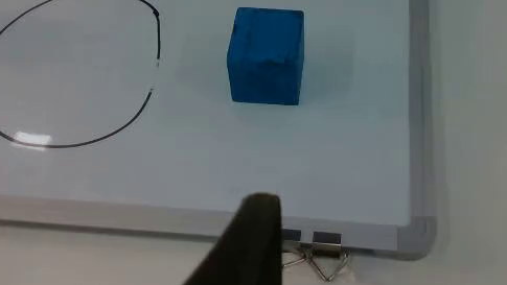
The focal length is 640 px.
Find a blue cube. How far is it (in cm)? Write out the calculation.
Position in the image: (266, 49)
Opposite edges: (262, 102), (268, 8)
Span in the image = sqrt((268 - 262)**2 + (102 - 8)**2) = 94 px
Real span ~ 6.7 cm
Distance = focal length * real span / span in the image = 640 * 6.7 / 94 = 45.6 cm
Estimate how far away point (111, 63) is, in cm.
48.8
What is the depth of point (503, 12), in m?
0.51
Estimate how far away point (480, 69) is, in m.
0.48
